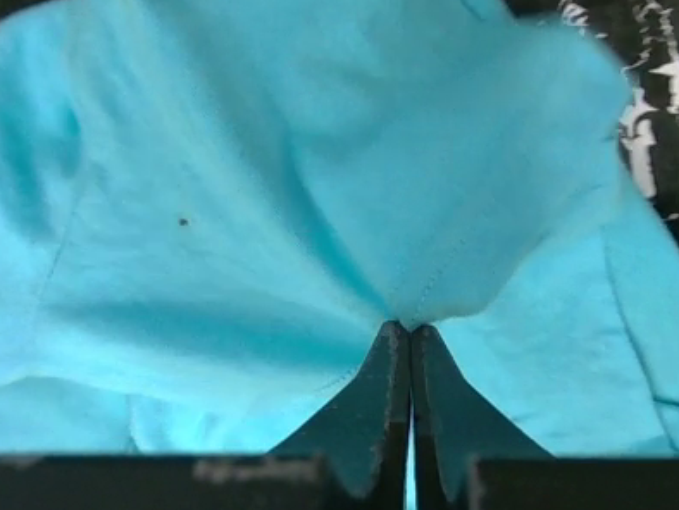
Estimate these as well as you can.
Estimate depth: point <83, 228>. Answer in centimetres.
Approximately 18.4 cm.
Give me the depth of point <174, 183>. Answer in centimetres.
Approximately 17.7 cm.
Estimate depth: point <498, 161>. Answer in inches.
Approximately 6.6 in.
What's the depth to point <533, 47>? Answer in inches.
Approximately 6.8 in.
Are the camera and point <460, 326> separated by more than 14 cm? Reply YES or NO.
YES.
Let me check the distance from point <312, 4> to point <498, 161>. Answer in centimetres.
Approximately 6.3 cm.
